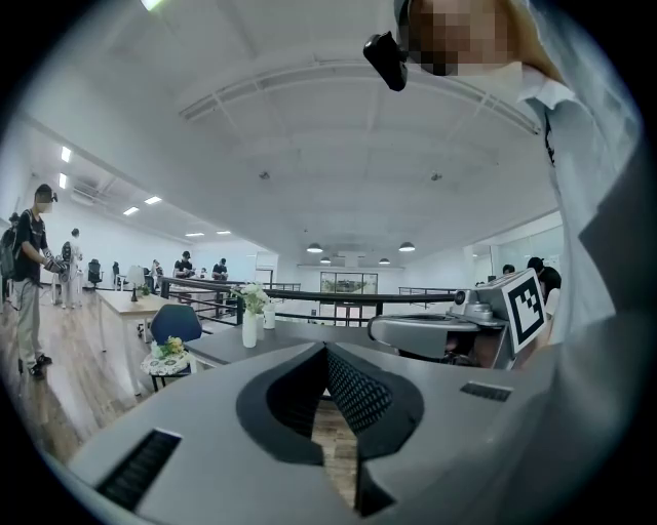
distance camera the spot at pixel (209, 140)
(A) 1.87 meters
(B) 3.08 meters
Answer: A
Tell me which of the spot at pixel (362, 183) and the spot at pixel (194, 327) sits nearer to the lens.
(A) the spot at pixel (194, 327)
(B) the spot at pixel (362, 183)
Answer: A
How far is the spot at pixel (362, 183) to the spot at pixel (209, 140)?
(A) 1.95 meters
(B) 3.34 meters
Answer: B
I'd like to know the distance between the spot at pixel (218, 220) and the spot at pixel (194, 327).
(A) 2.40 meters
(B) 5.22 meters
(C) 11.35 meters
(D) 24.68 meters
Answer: A
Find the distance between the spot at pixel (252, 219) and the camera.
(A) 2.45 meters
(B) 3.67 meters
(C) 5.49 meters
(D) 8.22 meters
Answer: B
